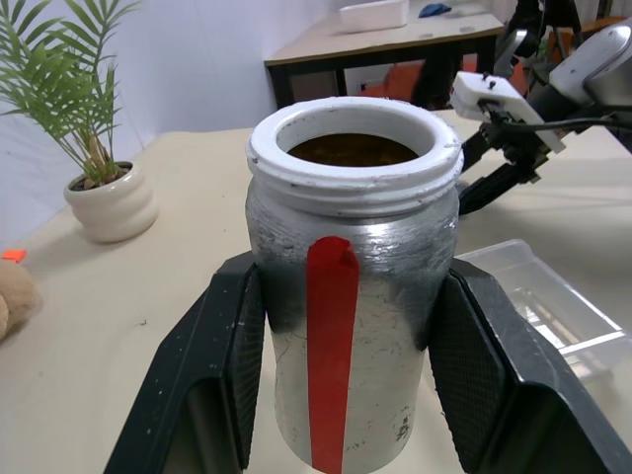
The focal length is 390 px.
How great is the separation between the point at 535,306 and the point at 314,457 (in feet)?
0.830

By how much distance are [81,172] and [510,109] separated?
0.623m

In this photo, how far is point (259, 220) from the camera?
0.072 metres

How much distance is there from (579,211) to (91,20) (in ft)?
1.765

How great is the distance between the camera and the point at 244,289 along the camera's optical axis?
0.243ft

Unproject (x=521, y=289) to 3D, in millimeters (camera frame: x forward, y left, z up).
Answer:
(305, -164, -40)

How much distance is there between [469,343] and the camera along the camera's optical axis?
0.224 ft

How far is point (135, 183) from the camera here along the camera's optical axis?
476 mm

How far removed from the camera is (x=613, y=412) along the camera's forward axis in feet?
0.729

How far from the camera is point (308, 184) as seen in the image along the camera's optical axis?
62 millimetres

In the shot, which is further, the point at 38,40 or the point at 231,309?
the point at 38,40

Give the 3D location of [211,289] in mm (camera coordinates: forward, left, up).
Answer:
(74, 19, -10)

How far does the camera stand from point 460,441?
2.85 inches

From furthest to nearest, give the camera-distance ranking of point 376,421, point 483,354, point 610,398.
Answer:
1. point 610,398
2. point 376,421
3. point 483,354

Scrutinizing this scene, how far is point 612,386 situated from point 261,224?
0.268m

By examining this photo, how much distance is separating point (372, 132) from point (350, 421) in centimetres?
6.6

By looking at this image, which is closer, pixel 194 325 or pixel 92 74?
pixel 194 325

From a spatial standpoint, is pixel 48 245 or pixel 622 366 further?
pixel 48 245

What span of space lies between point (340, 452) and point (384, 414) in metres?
0.016

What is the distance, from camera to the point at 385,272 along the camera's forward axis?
67mm

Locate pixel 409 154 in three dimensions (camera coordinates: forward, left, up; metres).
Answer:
(0.079, -0.019, 0.017)

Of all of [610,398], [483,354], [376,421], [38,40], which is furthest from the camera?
[38,40]

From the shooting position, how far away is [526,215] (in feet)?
1.247
